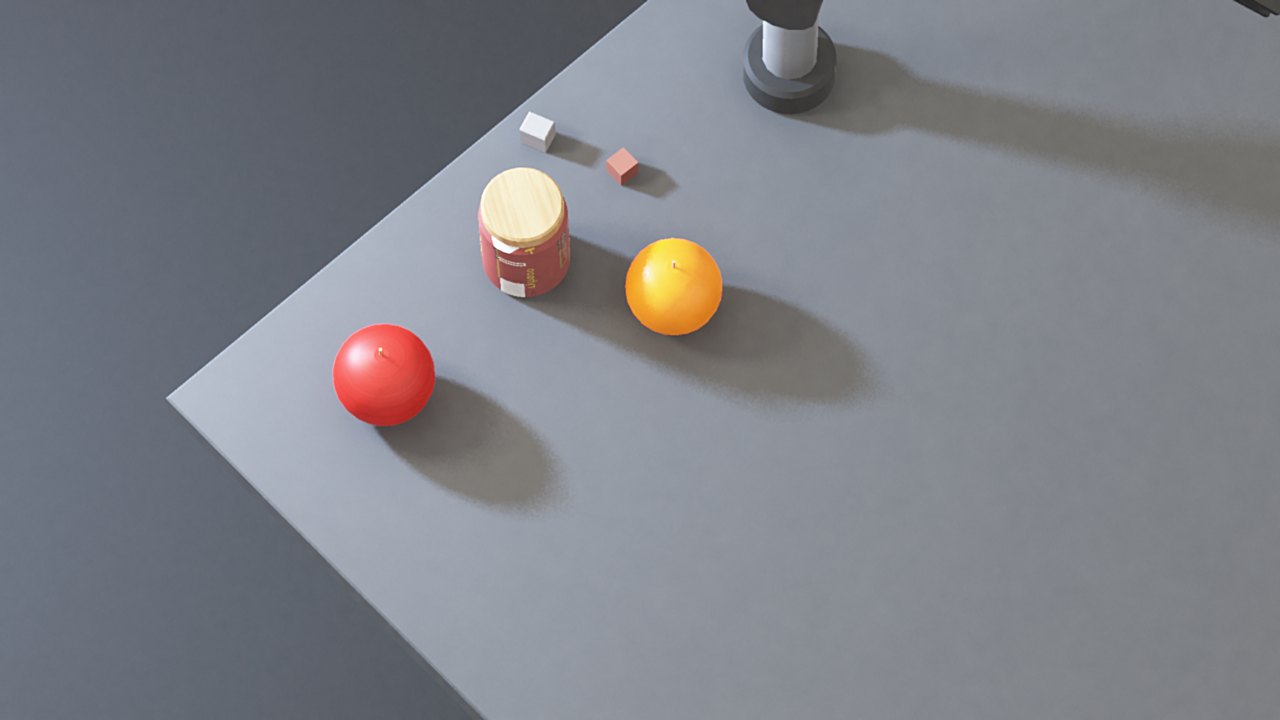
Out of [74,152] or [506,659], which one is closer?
[506,659]

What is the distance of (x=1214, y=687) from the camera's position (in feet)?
12.46

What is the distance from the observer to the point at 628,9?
188.46 inches

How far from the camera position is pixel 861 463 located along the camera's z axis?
388.3 cm

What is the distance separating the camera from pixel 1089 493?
3.87 metres

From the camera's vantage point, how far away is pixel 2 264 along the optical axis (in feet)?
15.33

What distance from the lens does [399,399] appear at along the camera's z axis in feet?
12.62

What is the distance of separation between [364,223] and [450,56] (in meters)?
0.20

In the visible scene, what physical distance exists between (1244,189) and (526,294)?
59.8 centimetres

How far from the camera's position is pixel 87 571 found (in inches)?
178.57

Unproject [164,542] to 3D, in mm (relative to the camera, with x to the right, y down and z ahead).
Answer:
(-446, 171, 4547)

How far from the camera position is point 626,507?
3869mm

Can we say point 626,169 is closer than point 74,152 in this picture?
Yes

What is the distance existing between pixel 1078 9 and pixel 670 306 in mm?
462

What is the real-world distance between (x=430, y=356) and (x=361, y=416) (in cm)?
7.3

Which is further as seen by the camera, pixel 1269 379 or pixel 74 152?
pixel 74 152

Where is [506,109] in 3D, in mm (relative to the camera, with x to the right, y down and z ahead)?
(-131, -245, 4741)
